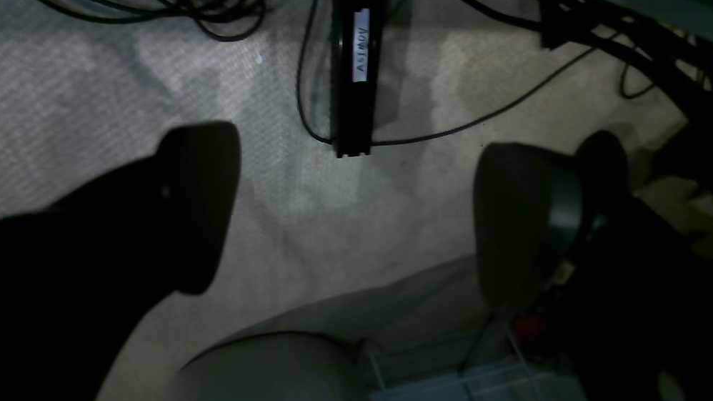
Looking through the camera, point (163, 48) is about 59 cm away.
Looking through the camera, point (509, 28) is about 71 cm away.
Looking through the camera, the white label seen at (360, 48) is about 60 cm away.
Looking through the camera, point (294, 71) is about 66 cm away.
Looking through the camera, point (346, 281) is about 110 cm away.
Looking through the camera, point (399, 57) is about 70 cm away.
